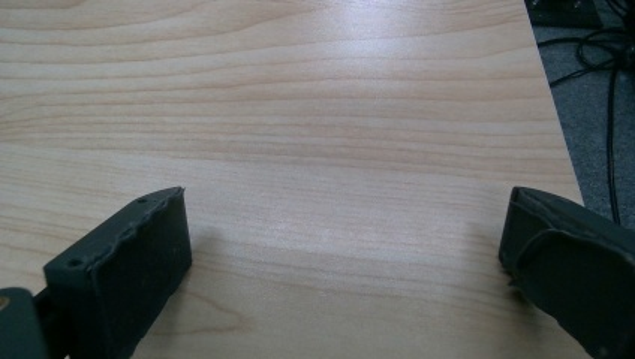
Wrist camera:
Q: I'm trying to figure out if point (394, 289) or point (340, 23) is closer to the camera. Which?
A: Point (394, 289).
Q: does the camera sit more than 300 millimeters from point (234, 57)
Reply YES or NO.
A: NO.
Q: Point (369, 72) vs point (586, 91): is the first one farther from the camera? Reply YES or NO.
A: NO.
